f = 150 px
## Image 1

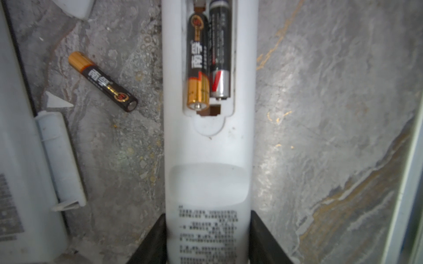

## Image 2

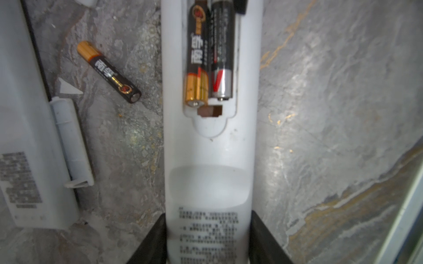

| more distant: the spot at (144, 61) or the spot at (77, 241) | the spot at (77, 241) |
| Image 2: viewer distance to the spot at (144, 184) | 0.108 meters |
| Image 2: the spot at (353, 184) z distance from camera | 0.088 meters |
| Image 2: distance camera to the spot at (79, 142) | 0.103 meters |
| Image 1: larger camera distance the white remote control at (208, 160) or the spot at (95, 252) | the spot at (95, 252) |
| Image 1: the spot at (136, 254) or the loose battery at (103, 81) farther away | the loose battery at (103, 81) |
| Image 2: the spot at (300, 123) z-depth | 0.086 meters |
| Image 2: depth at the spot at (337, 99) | 0.082 meters |
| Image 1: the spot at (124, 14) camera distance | 0.090 meters |
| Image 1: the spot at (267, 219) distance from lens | 0.096 meters |
